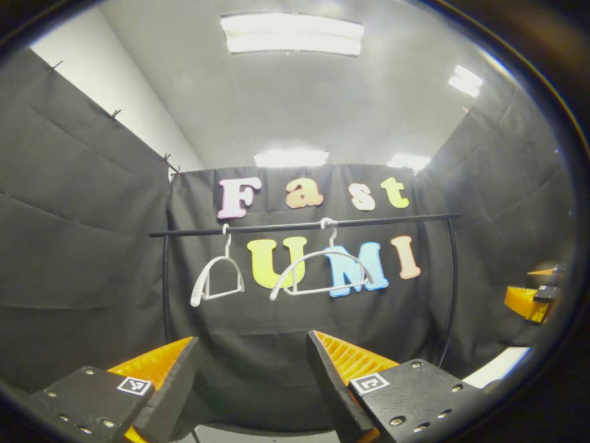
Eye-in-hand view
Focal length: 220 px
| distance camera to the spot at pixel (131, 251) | 853 mm |
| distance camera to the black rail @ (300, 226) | 548 mm |
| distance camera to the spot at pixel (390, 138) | 2637 mm |
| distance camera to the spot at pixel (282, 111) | 2190 mm |
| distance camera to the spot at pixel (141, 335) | 743 mm |
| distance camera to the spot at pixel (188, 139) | 2382 mm |
